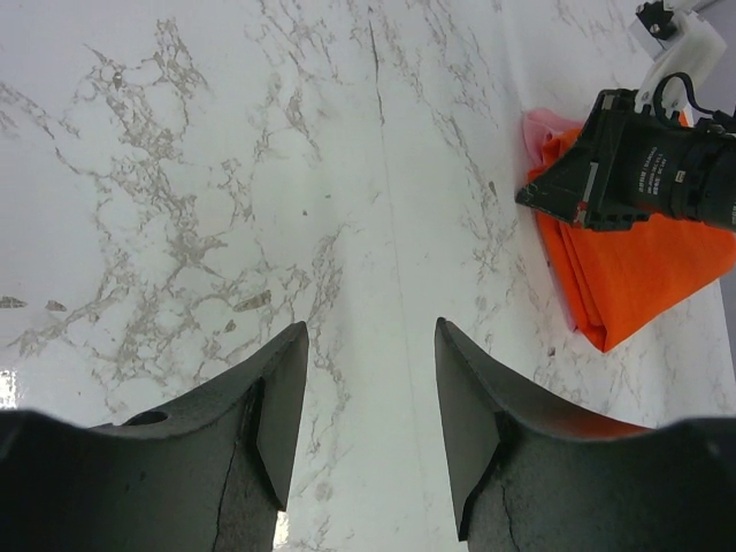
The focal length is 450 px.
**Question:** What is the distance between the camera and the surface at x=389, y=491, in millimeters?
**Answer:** approximately 322 mm

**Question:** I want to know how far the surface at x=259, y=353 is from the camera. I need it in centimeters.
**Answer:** approximately 11.2 cm

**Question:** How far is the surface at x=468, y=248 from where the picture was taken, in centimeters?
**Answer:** approximately 38.5 cm

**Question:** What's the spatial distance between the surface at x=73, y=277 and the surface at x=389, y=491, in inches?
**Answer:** approximately 9.7 in

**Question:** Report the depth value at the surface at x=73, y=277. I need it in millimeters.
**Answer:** approximately 243 mm

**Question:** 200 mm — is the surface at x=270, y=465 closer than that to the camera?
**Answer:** yes

